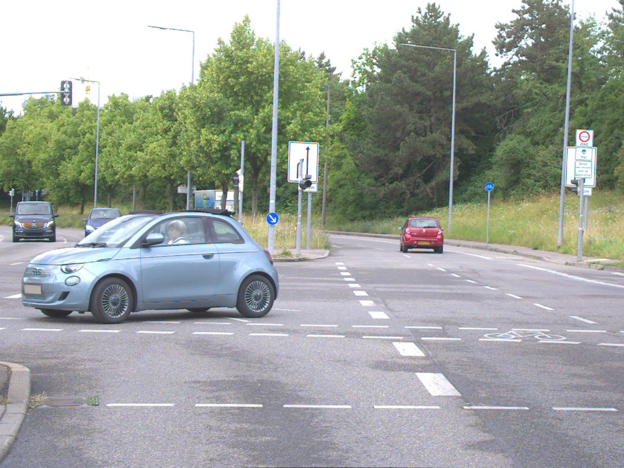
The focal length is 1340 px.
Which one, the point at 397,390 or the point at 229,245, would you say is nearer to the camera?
the point at 397,390

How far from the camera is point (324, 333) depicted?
16825 millimetres

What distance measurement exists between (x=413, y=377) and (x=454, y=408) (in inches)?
70.4

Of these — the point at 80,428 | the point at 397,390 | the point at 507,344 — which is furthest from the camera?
the point at 507,344

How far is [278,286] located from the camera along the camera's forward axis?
63.1 ft

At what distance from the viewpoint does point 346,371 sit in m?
12.6

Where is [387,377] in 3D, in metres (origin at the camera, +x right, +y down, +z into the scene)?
(0.69, 1.30, 12.24)

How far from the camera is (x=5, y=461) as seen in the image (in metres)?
7.92

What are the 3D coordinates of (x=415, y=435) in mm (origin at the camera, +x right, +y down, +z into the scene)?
(703, 1363, 9095)

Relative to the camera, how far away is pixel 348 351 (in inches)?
568

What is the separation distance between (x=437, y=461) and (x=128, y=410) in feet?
9.49

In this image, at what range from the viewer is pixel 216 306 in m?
18.5

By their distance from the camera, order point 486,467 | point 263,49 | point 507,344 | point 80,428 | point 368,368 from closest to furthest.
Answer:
point 486,467
point 80,428
point 368,368
point 507,344
point 263,49

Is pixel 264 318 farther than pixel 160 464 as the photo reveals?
Yes

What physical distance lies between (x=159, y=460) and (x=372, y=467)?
1303 millimetres

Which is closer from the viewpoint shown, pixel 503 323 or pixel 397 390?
pixel 397 390

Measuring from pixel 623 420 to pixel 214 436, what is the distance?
307cm

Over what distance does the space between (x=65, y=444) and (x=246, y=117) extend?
53664mm

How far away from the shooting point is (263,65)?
6172 cm

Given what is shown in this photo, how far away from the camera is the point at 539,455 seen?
8403mm

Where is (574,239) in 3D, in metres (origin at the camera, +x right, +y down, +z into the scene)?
(11.05, 0.23, 56.20)

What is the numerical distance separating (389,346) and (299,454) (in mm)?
6747

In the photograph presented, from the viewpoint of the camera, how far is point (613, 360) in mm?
13978
